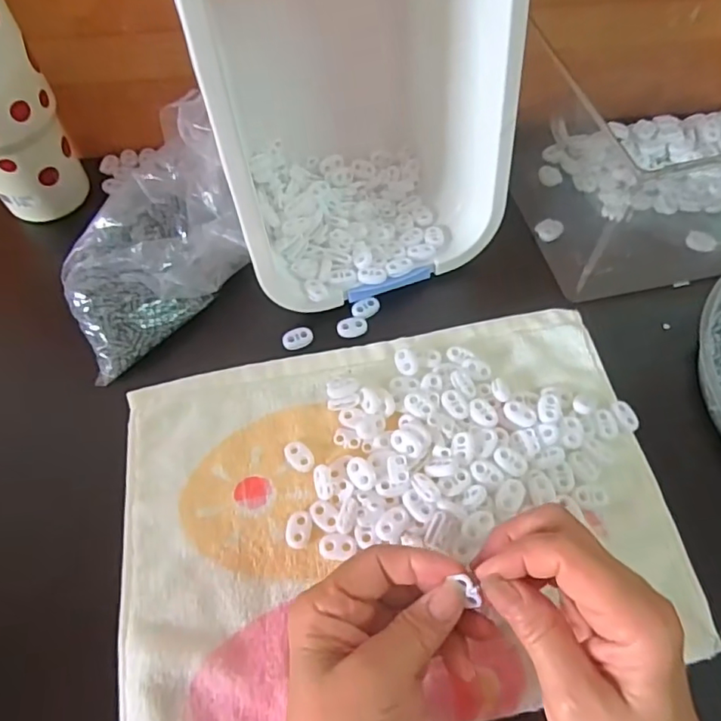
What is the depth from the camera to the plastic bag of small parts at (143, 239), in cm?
37.9
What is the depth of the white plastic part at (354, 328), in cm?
41.2
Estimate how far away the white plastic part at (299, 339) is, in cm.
40.7
